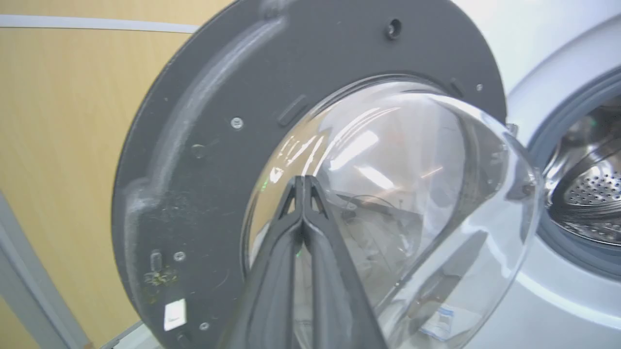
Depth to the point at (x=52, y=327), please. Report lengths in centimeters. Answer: The depth is 41cm.
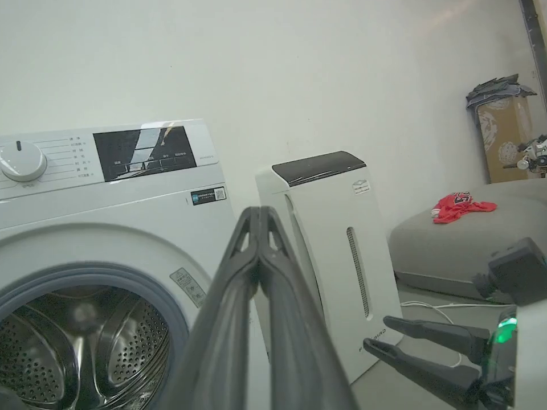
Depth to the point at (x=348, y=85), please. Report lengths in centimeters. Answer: The depth is 136cm.
